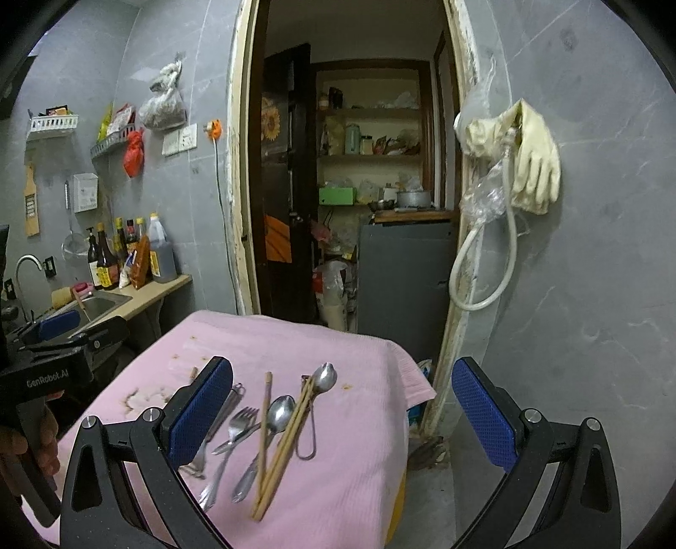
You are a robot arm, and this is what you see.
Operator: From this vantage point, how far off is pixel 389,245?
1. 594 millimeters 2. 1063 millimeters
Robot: 2.
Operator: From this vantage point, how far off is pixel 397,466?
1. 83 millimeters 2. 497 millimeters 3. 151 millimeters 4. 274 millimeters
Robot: 4.
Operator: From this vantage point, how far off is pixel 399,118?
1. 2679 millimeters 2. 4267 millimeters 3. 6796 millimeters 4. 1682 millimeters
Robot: 4.
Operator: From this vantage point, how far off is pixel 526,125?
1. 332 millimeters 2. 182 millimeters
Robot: 1.
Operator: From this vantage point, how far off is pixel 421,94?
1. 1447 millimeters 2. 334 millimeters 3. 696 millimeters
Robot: 1.
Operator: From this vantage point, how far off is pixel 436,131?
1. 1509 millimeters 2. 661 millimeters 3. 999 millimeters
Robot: 1.
